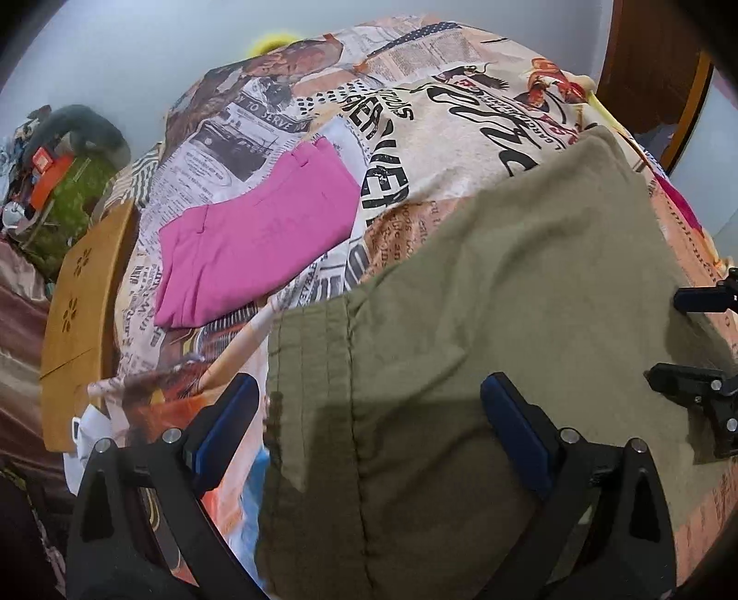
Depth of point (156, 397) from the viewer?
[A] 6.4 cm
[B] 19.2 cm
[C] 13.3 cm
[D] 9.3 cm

[B]

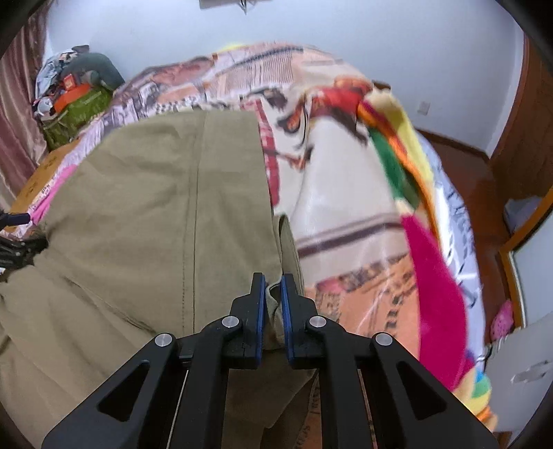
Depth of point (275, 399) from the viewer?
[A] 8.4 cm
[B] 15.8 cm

[A]

